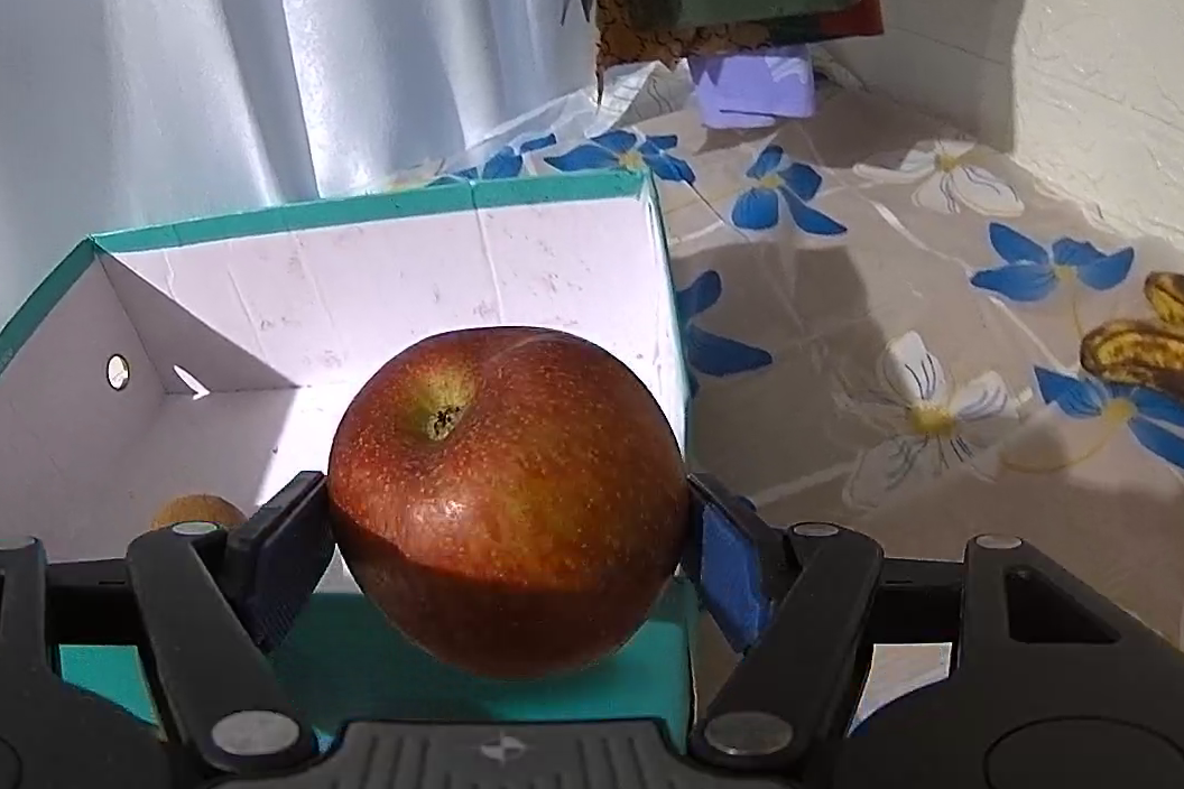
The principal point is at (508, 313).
(1) Please provide the camera-relative position of the overripe banana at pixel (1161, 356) as an (x, y, z) triple in cm, using the convention x right, y down, z forward.
Solution: (31.0, 3.1, 30.3)
(2) Taking the camera as the origin, where is the large red apple? Express it as x, y, z in cm along x right, y down, z forward.
Solution: (0.0, 2.4, 10.6)
